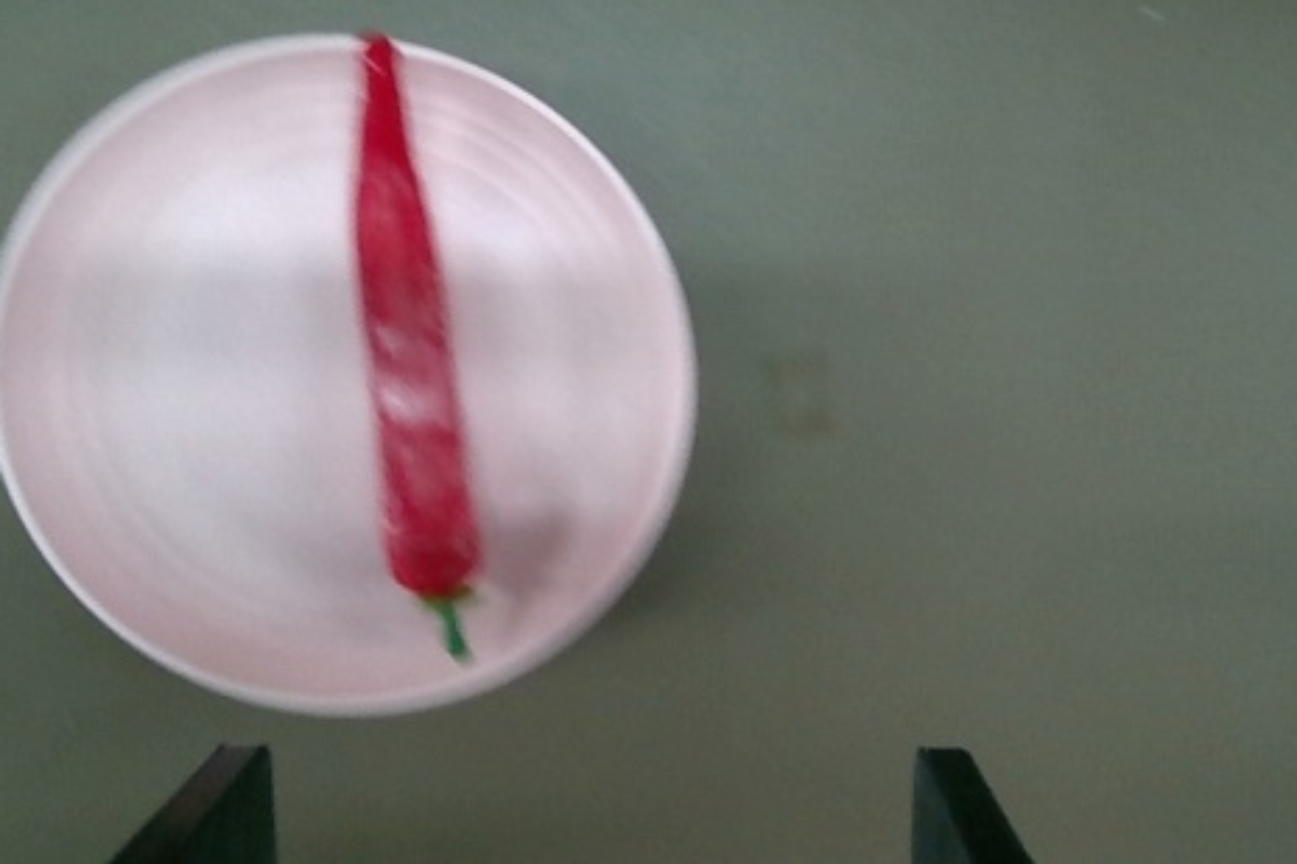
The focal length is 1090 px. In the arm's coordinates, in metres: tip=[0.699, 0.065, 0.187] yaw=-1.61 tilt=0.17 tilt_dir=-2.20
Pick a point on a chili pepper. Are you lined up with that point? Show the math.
Chili pepper: pixel (406, 353)
Going straight down, the gripper lands at: (550, 459)
Gap right in the picture ≈ -0.042 m
Gap up in the picture ≈ 0.035 m
Picture right, in the arm's axes = (cos(yaw), sin(yaw)) = (cos(-1.61), sin(-1.61)) = (-0.039, -0.999)
Picture up, in the arm's axes = (-sin(yaw), cos(yaw)) = (0.999, -0.039)
Move = gap right · picture right + gap up · picture up = -0.042 · (-0.039, -0.999) + 0.035 · (0.999, -0.039) = (0.037, 0.041) m
Goal = tip + move = (0.699, 0.065) + (0.037, 0.041) = (0.736, 0.106) m
Distance to move = √(0.037² + 0.041²) = 0.055 m
Lined up (within 0.02 m)? 0.055 ≥ 0.02, so no
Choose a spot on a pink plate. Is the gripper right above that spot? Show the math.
Pink plate: pixel (127, 381)
Going straight down, the gripper lands at: (550, 459)
Gap right in the picture ≈ -0.123 m
Gap up in the picture ≈ 0.030 m
Picture right, in the arm's axes = (cos(yaw), sin(yaw)) = (cos(-1.61), sin(-1.61)) = (-0.039, -0.999)
Picture up, in the arm's axes = (-sin(yaw), cos(yaw)) = (0.999, -0.039)
Move = gap right · picture right + gap up · picture up = -0.123 · (-0.039, -0.999) + 0.030 · (0.999, -0.039) = (0.035, 0.122) m
Goal = tip + move = (0.699, 0.065) + (0.035, 0.122) = (0.734, 0.187) m
Distance to move = √(0.035² + 0.122²) = 0.127 m
Lined up (within 0.02 m)? 0.127 ≥ 0.02, so no
